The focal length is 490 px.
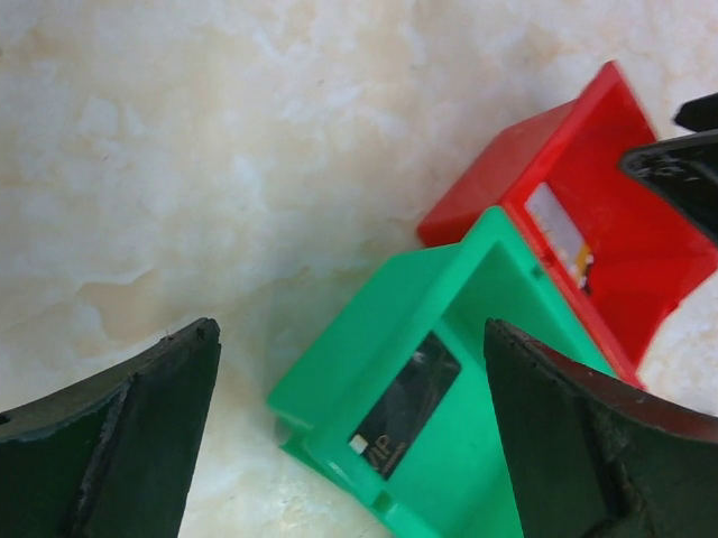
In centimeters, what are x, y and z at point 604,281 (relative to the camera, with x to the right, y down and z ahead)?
(16.3, 0.9, 32.3)

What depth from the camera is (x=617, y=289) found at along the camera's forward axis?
31.5cm

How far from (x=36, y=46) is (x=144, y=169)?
0.200ft

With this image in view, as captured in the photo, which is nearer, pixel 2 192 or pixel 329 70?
pixel 2 192

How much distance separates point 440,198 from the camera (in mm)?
284

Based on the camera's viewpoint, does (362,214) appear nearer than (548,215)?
Yes

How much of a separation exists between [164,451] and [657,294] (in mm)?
295

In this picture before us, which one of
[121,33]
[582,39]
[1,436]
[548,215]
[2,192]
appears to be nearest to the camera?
[1,436]

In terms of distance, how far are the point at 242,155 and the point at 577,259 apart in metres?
0.224

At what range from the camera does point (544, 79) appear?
0.341 metres

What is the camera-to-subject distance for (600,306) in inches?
12.27

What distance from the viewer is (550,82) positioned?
1.127ft

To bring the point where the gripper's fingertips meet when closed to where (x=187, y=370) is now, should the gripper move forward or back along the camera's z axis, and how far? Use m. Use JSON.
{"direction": "back", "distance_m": 0.029}

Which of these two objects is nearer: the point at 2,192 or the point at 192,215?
the point at 2,192

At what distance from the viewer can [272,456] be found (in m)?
0.222

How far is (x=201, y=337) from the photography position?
5.13 inches

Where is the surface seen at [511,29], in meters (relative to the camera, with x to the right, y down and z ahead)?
(0.103, -0.162, 0.328)

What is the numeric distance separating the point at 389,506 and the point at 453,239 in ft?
0.442

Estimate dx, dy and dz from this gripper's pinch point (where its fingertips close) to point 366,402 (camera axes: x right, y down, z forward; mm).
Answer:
(5, 24, 7)

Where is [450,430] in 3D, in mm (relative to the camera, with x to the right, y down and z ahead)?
(51, 91, 271)

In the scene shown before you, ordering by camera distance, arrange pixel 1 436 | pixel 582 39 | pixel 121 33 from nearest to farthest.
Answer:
pixel 1 436
pixel 121 33
pixel 582 39

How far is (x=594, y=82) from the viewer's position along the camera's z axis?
23.7 centimetres

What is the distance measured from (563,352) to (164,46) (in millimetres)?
227

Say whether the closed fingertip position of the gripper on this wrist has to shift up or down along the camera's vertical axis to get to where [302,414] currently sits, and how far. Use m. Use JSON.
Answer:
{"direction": "down", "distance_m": 0.034}

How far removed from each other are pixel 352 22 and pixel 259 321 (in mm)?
170

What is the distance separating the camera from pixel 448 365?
10.73 inches

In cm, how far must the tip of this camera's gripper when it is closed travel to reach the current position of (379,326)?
4.7
